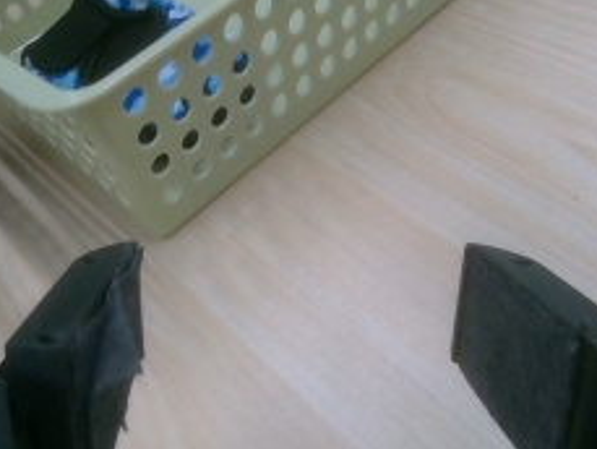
In this image, is pixel (69, 178) over 100 millimetres away from the camera? Answer: yes
What's the depth of pixel (147, 364) in this frame? Answer in a sentence. Answer: Along the camera's viewing axis, pixel (147, 364) is 200 millimetres out.
Camera-to-pixel (241, 43) range? Answer in a sentence. Answer: Pixel (241, 43) is at a depth of 202 millimetres.
What depth does the camera see pixel (282, 105) at? Answer in a sentence. Answer: From the look of it, pixel (282, 105) is 242 millimetres from the camera.
Depth estimate for pixel (543, 416), please. Answer in a sentence. Answer: The camera is separated from pixel (543, 416) by 80 millimetres.
Please report the distance between the lens and pixel (567, 92). Answer in a sentence. Answer: In camera coordinates, pixel (567, 92) has a depth of 253 millimetres.
please estimate depth for pixel (585, 178)
Answer in a sentence. Answer: From the look of it, pixel (585, 178) is 225 millimetres from the camera.
What's the straight distance from pixel (585, 178) over to pixel (241, 43)? Answer in a sentence. Answer: Pixel (585, 178) and pixel (241, 43) are 139 millimetres apart.
